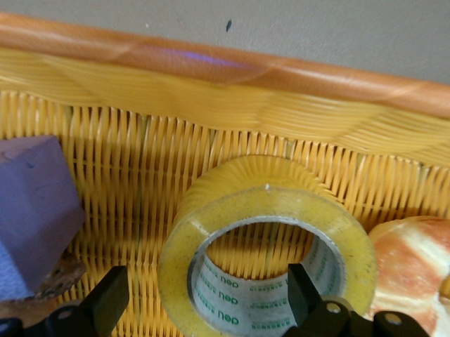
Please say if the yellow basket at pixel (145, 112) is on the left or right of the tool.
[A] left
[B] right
[A]
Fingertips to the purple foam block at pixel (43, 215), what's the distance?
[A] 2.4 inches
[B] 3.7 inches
[B]
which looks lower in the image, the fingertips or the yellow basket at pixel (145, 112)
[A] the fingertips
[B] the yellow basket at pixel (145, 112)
[A]
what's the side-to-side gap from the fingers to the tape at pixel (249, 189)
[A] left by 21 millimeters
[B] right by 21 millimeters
[B]
